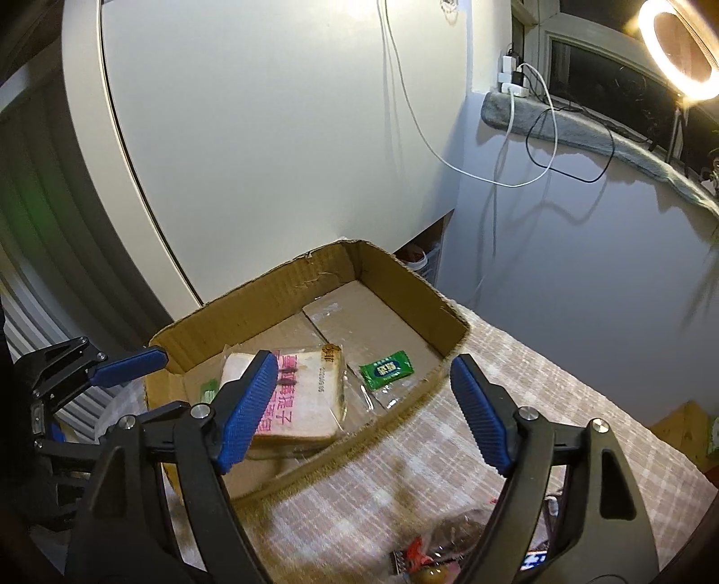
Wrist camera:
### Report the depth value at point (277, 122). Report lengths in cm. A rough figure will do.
26cm, roughly.

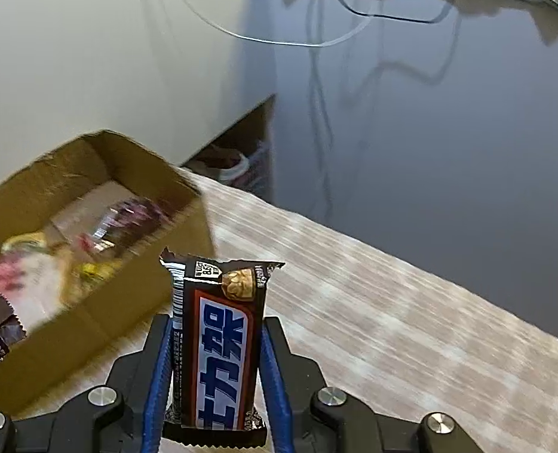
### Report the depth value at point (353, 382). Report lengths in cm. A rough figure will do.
20cm, roughly.

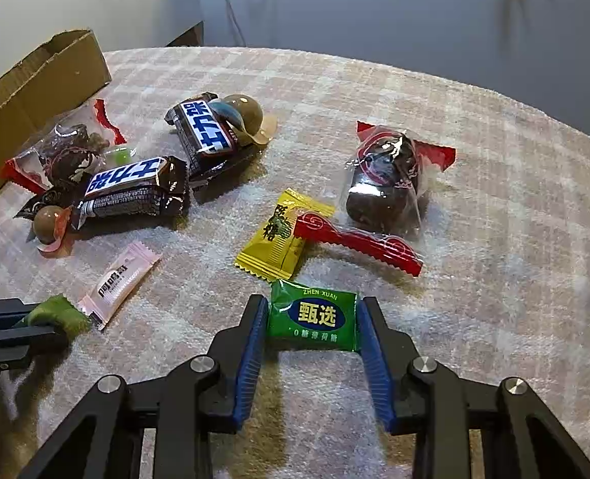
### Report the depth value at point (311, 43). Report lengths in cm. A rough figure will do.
62cm, roughly.

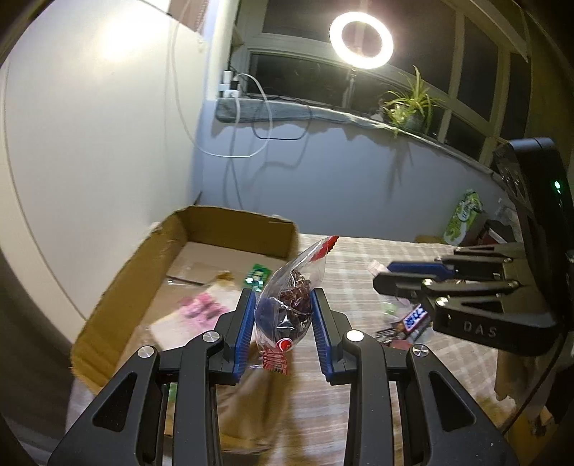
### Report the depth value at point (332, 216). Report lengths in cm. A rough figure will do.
84cm, roughly.

